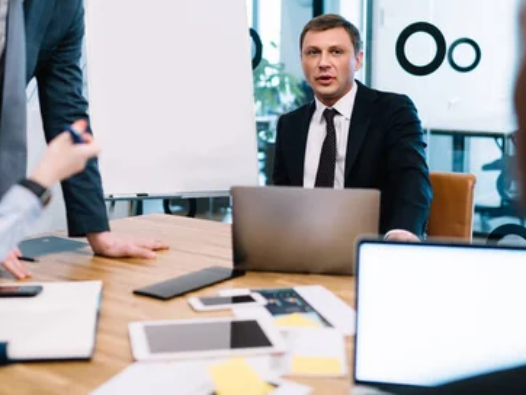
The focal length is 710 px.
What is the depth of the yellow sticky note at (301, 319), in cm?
132.9
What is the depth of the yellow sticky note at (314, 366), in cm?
112.9
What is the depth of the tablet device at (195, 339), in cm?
122.1
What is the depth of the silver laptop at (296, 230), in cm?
165.4
